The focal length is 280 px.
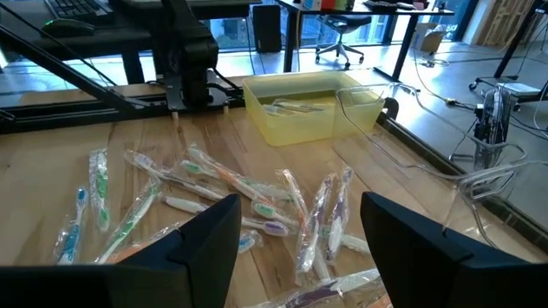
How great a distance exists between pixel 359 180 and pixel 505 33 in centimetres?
547.9

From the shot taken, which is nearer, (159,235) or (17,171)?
(159,235)

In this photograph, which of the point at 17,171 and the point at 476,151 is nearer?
the point at 17,171

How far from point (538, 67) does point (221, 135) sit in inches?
182.32

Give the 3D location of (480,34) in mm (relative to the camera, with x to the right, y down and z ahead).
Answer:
(3250, -1882, 4295)

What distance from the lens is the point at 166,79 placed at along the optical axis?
672 millimetres

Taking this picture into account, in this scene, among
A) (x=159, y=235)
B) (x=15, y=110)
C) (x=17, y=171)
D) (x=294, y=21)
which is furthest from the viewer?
(x=294, y=21)

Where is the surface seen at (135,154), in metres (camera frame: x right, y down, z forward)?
(-0.228, 0.000, 0.468)

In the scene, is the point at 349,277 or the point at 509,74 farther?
the point at 509,74

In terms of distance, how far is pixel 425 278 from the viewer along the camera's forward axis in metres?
0.067

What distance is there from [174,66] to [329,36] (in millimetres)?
3647

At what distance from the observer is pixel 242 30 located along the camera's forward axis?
138.74 inches

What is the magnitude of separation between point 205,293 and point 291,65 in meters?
3.014

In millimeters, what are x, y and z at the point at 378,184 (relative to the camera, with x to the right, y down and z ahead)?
(169, 49, 450)

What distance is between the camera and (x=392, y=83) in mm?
2936

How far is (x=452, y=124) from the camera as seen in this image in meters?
2.302

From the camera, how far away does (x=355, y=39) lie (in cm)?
403.5

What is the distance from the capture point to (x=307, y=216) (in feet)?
1.203

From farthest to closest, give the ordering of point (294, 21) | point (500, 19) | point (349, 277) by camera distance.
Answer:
point (500, 19)
point (294, 21)
point (349, 277)

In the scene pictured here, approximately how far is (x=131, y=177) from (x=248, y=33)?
10.925 ft

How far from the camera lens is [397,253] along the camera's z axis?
0.259 feet

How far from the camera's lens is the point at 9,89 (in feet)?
7.996

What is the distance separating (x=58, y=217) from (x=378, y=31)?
449.1cm
